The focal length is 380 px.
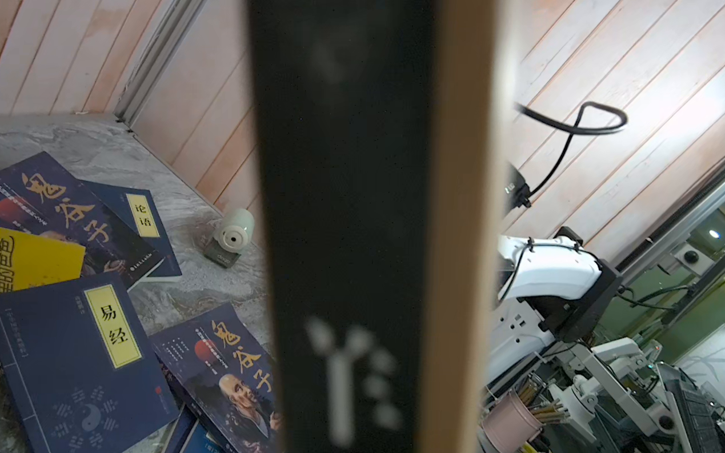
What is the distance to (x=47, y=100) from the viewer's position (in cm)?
65.0

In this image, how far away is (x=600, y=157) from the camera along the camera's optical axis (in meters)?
0.746

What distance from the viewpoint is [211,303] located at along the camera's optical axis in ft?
2.041

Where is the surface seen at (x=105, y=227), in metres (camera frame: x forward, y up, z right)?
(0.536, 0.001, -0.348)

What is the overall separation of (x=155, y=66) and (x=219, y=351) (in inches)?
22.23

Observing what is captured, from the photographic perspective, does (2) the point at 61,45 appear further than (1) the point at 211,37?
No

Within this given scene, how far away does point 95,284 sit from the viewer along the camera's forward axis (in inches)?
18.30

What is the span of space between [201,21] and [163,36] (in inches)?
3.11

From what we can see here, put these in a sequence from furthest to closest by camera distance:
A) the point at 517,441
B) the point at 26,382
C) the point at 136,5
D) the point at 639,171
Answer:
the point at 517,441 > the point at 639,171 > the point at 136,5 > the point at 26,382

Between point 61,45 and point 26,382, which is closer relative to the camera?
point 26,382

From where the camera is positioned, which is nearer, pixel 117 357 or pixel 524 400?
pixel 117 357

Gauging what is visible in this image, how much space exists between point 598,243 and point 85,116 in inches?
41.15

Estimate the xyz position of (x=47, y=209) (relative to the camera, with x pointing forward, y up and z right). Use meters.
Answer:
(0.497, 0.022, -0.395)

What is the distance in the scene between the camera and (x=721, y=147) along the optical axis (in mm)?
705

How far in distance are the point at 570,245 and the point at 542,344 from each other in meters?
0.138

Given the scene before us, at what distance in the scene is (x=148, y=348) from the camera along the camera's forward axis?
477 mm

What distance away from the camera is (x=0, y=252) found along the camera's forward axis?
0.423 metres

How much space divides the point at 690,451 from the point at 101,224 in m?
0.877

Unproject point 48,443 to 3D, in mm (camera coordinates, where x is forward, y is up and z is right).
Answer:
(365, -178, -278)

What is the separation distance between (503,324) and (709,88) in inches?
23.79

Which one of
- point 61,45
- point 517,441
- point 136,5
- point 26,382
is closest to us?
point 26,382

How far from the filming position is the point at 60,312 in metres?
0.425

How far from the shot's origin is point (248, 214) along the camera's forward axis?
27.56 inches
